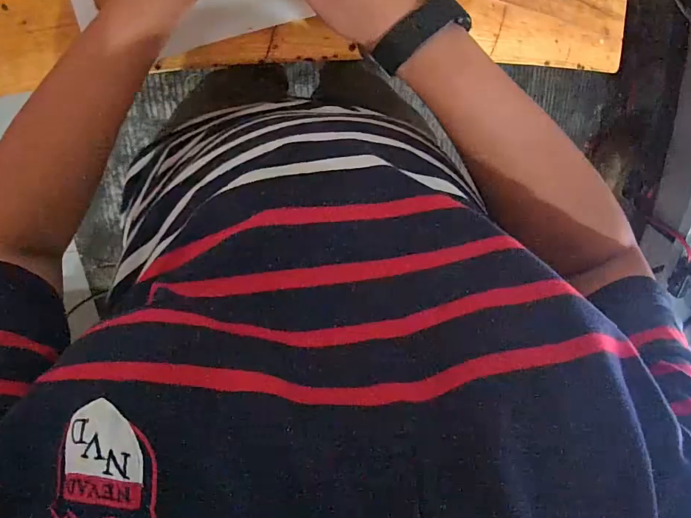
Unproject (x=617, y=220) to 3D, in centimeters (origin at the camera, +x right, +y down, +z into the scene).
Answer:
(20.8, -2.4, 30.1)

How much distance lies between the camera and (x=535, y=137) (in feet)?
0.920

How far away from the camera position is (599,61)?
0.494 m

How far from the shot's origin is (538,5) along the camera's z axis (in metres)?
0.434

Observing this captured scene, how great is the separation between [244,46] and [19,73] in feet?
0.800

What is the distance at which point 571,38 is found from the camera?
18.47 inches

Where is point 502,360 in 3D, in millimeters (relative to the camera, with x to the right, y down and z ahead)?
(66, 43, 179)

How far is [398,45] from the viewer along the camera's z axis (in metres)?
0.257

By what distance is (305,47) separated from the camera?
408 millimetres

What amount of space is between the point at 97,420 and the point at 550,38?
57.0 cm

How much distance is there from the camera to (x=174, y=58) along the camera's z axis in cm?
38.4

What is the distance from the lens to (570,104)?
1.509 metres

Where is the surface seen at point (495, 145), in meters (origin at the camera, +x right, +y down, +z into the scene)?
(0.098, -0.071, 0.277)

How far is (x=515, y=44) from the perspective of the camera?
46.1cm
